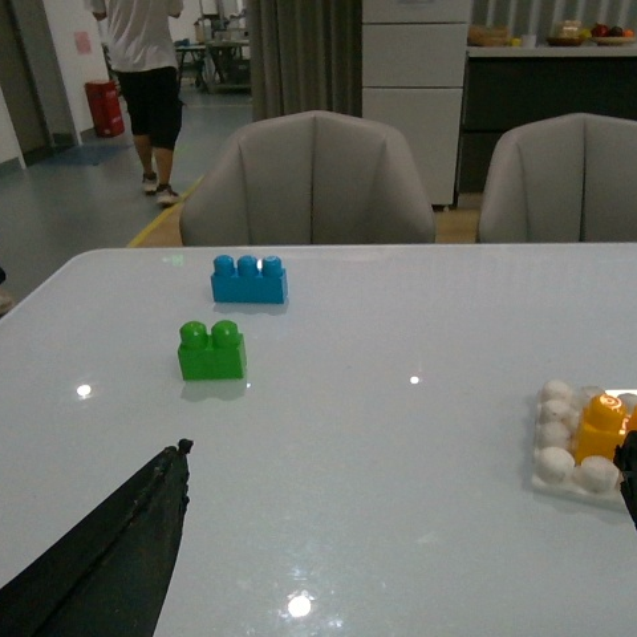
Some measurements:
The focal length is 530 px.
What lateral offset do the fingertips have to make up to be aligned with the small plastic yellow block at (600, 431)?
I'd say 19.4 centimetres right.
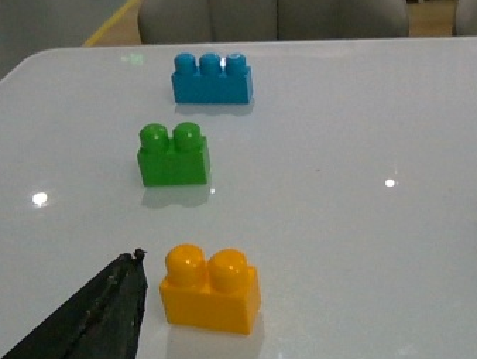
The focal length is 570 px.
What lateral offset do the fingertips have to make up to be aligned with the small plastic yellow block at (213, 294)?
I'd say 7.2 centimetres left.
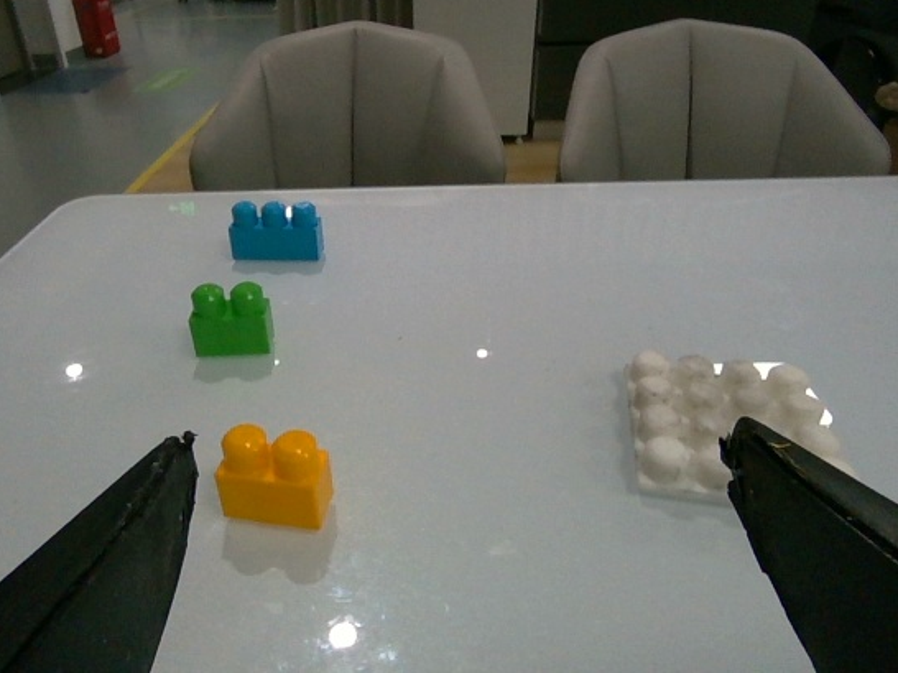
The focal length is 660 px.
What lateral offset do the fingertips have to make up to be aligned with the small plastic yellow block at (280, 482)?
I'd say 7.0 centimetres left.
